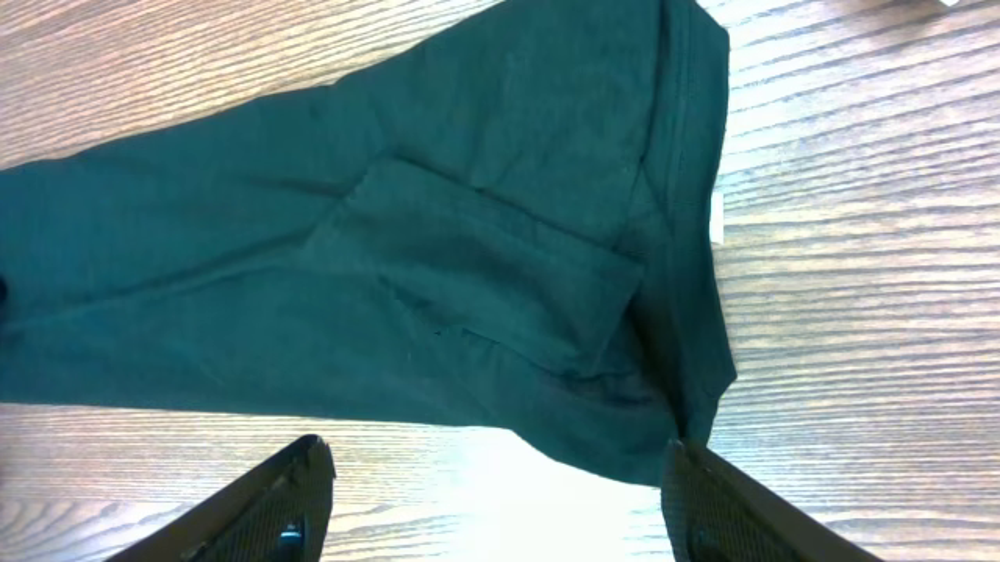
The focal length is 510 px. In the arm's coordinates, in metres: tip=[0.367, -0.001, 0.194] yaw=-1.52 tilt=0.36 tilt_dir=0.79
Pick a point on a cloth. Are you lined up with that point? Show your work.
Cloth: pixel (397, 247)
Spot straight below the gripper: (583, 286)
Error right in the picture: about -0.107 m
Error up in the picture: about 0.019 m
Picture right, in the arm's axes = (cos(yaw), sin(yaw)) = (cos(-1.52), sin(-1.52)) = (0.051, -0.999)
Picture up, in the arm's axes = (-sin(yaw), cos(yaw)) = (0.999, 0.051)
Move = error right * picture right + error up * picture up = -0.107 * (0.051, -0.999) + 0.019 * (0.999, 0.051) = (0.014, 0.108) m
Target = tip + move = (0.367, -0.001) + (0.014, 0.108) = (0.381, 0.107) m
Distance to move = sqrt(0.014^2 + 0.108^2) = 0.109 m
Lined up (within 0.02 m)? 0.109 >= 0.02, so no
